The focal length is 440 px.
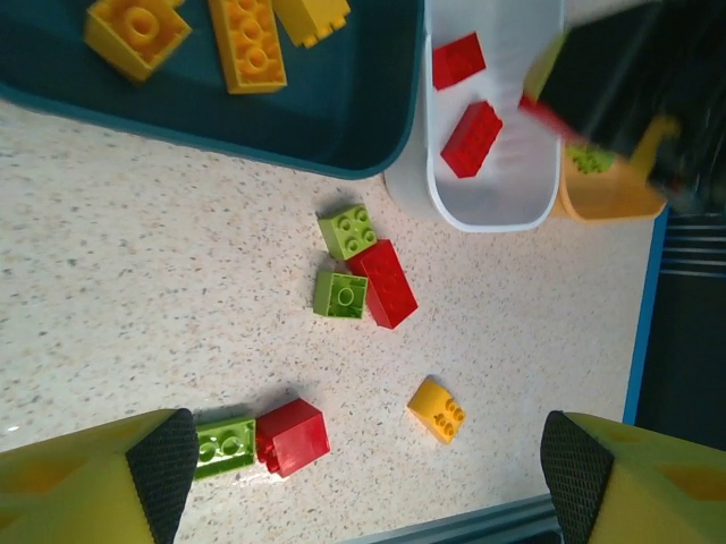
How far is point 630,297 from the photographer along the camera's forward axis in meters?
0.640

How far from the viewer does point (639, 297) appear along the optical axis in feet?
2.159

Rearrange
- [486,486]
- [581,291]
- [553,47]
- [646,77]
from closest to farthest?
[646,77] < [553,47] < [486,486] < [581,291]

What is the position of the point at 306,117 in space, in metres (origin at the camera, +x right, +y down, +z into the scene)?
(-0.039, -0.108, 0.307)

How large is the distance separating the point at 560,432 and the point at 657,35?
0.565ft

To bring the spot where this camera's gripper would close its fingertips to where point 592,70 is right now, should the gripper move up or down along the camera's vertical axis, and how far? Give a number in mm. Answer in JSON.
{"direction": "up", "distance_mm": 119}

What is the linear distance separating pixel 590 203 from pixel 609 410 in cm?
30.7

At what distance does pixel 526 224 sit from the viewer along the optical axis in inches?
14.59

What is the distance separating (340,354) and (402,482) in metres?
0.145

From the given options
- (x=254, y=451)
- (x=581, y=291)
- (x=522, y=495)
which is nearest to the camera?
(x=254, y=451)

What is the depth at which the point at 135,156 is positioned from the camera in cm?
25.1

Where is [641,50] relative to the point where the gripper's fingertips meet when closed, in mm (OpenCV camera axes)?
(110, -122, 81)

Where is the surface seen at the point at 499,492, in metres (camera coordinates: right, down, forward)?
(0.152, 0.245, 0.485)

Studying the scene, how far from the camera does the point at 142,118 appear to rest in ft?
0.811

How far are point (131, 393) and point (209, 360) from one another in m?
0.048

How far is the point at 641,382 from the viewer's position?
0.692 metres

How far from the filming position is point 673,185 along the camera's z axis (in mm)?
191

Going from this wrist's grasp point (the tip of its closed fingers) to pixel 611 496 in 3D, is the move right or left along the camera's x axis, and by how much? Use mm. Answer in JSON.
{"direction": "right", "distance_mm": 38}

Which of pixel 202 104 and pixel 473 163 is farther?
pixel 473 163

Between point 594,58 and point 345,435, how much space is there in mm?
301

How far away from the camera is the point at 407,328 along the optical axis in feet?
1.264

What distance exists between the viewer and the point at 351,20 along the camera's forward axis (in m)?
0.319

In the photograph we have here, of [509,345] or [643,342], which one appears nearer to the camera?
[509,345]

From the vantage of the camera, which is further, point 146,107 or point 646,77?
point 146,107

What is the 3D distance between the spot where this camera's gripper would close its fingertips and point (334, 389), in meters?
0.258

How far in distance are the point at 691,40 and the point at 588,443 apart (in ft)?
0.563

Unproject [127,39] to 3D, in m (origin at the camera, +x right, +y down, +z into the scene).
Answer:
(-0.114, -0.112, 0.211)
